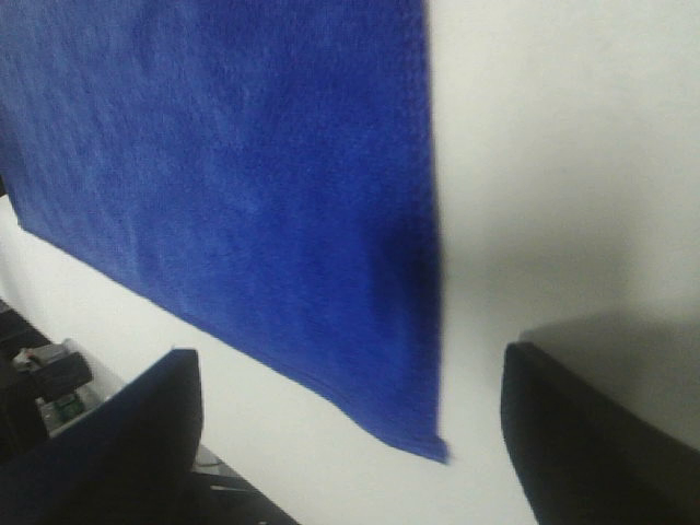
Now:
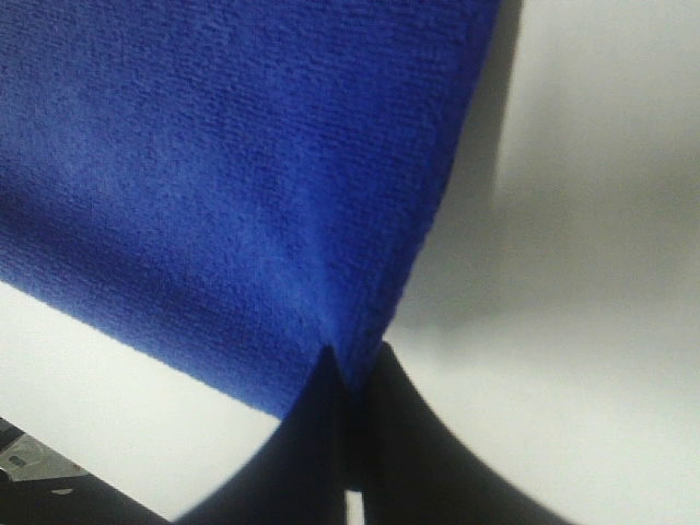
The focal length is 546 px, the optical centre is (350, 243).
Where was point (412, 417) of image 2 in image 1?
on the gripper
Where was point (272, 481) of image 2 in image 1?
on the gripper
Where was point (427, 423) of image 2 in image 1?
on the gripper
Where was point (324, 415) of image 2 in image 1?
on the gripper
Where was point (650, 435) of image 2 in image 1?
out of view
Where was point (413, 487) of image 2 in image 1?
on the gripper
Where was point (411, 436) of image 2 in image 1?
on the gripper
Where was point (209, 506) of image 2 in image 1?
on the gripper
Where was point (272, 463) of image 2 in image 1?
on the gripper
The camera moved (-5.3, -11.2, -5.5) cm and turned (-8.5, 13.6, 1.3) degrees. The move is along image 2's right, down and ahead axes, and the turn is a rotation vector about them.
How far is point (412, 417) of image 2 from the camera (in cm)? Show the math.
Match in image 1: it moves with the camera, so can't triangulate
Estimated depth ≈ 8.7 cm
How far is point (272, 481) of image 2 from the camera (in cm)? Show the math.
Match in image 1: it moves with the camera, so can't triangulate
Estimated depth ≈ 7.0 cm
